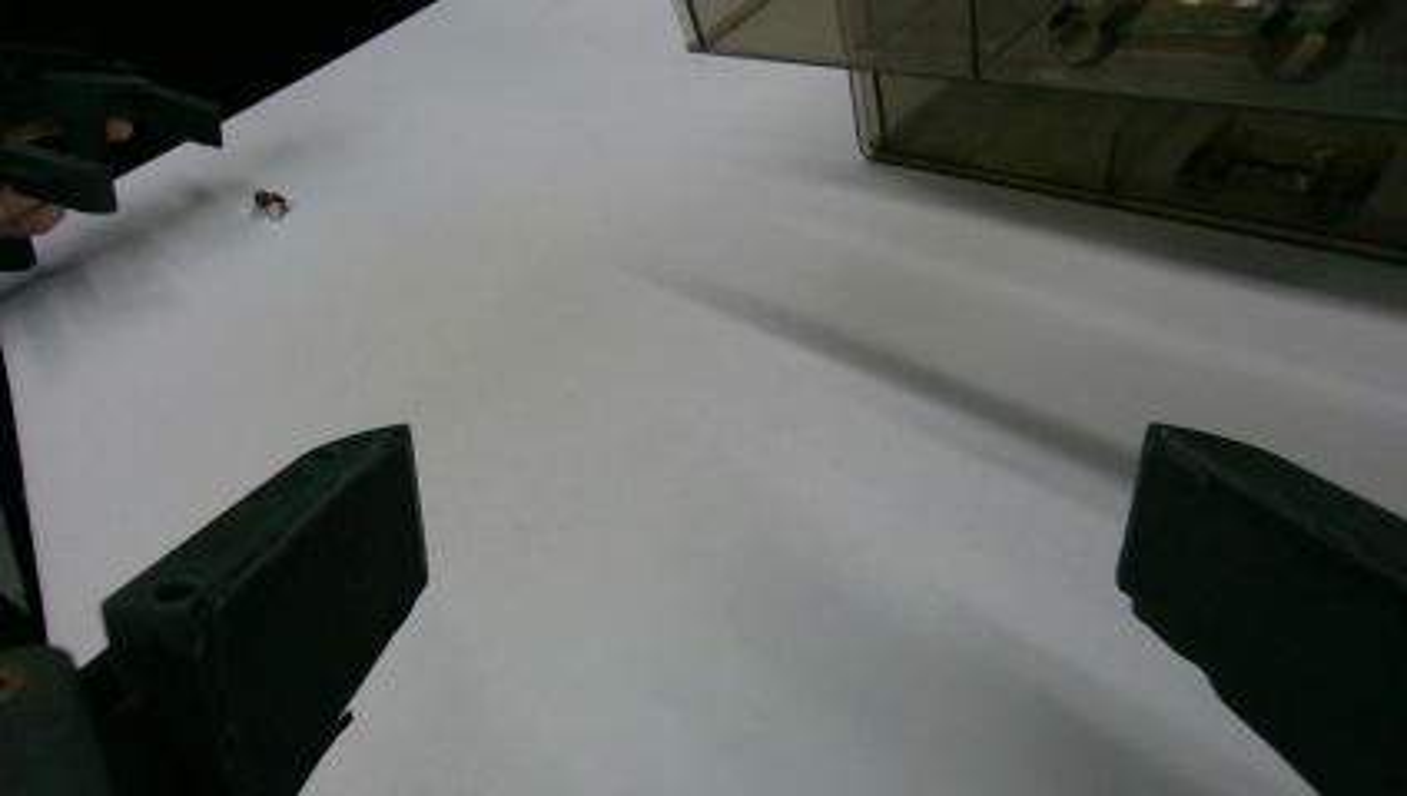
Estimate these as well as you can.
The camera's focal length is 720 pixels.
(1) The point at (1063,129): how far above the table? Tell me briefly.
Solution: The point at (1063,129) is 1.9 cm above the table.
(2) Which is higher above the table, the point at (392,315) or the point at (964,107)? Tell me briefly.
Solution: The one that's higher is the point at (964,107).
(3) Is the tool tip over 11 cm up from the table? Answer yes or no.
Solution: No.
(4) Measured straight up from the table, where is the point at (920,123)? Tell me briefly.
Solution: The point at (920,123) is 1.5 cm above the table.
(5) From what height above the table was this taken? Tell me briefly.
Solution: The camera is 13.4 cm above the table.
